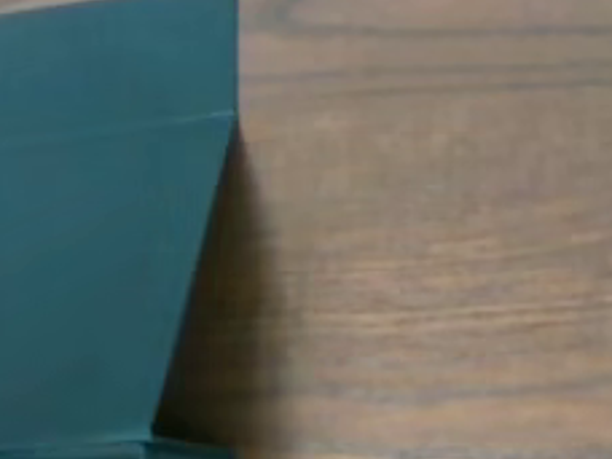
How far into the scene is the surface at column 487, row 100, counting from the camera?
approx. 42 centimeters
How far into the scene is the surface at column 140, row 326, counting from the camera?
approx. 36 centimeters
How far into the scene is the surface at column 540, row 318, counting from the camera?
approx. 38 centimeters
How far into the scene is the surface at column 108, row 36, counting from the camera?
approx. 49 centimeters
